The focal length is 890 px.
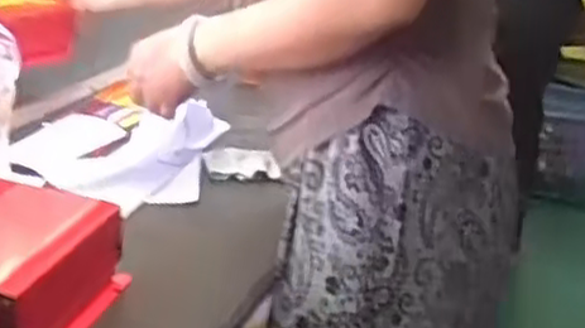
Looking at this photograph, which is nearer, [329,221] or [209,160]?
[329,221]

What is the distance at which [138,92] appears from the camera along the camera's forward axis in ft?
2.725

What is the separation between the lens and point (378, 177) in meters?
0.736

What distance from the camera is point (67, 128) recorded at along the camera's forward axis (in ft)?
3.243

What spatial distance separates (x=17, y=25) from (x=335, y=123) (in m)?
0.501

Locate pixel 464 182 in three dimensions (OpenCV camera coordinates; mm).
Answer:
(146, 16, 760)

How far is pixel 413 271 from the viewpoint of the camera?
75.1cm

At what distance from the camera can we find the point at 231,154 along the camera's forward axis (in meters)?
1.022

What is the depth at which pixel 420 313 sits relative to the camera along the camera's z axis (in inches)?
30.22

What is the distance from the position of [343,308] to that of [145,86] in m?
0.268

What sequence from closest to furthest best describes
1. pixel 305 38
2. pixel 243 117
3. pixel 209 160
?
pixel 305 38 → pixel 209 160 → pixel 243 117

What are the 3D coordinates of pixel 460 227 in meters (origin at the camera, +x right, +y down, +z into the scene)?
(0.144, 0.055, 0.763)

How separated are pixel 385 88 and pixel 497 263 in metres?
0.191

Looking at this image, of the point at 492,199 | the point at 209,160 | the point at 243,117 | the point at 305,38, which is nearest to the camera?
the point at 305,38

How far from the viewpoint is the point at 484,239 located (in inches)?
30.87

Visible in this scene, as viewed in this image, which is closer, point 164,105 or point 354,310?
point 354,310

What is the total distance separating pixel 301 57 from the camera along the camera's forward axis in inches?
28.58

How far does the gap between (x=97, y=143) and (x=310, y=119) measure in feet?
1.068

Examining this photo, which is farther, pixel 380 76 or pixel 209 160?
pixel 209 160

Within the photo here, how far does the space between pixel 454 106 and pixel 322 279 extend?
0.209 meters

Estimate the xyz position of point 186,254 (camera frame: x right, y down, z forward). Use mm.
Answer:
(-95, 81, 796)

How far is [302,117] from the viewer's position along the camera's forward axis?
2.546 ft
